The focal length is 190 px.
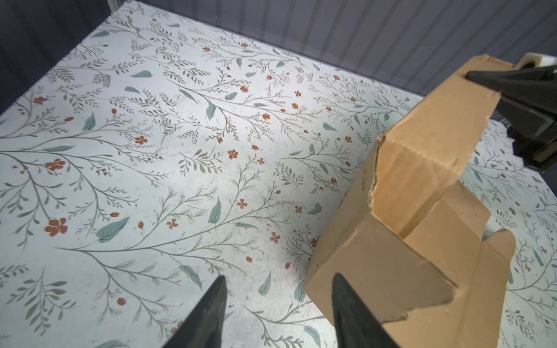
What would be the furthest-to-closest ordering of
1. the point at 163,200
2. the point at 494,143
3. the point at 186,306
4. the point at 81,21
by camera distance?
the point at 494,143 → the point at 81,21 → the point at 163,200 → the point at 186,306

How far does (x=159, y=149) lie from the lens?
0.279m

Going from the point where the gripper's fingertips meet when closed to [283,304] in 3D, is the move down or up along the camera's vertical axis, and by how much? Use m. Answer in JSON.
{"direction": "down", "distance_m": 0.091}

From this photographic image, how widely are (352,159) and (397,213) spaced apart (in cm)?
24.6

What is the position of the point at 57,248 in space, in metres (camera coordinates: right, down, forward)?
(-0.225, 0.070, 0.197)

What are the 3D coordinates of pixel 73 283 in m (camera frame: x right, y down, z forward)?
(-0.198, 0.099, 0.188)

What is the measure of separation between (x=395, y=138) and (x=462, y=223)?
37.3 centimetres

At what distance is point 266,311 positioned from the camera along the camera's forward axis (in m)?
0.220

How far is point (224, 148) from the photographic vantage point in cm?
30.8

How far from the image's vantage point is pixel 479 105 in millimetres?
171

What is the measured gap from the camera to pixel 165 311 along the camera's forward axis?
0.197 m

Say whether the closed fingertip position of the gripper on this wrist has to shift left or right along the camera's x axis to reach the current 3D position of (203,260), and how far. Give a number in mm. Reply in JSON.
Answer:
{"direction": "left", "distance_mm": 86}

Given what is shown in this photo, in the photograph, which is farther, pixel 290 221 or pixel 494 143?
pixel 494 143

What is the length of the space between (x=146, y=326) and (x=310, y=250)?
19.1 centimetres

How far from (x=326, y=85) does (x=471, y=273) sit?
43.2cm

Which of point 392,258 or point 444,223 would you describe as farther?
point 444,223

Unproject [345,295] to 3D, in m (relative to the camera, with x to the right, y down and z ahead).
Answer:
(0.027, 0.046, 0.078)

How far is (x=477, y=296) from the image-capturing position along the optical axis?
0.986 ft

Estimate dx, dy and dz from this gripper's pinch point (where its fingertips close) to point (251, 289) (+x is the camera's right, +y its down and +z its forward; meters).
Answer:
(-0.030, 0.074, 0.132)

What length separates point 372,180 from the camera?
4.92 inches

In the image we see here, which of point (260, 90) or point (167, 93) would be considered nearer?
point (167, 93)

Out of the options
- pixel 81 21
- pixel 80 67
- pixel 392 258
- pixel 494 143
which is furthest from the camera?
pixel 494 143

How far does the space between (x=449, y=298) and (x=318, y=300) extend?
141 millimetres

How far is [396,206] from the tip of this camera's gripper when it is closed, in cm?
9.8

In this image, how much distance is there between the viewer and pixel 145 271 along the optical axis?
208 mm

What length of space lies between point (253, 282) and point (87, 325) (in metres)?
0.153

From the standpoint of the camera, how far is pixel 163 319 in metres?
0.193
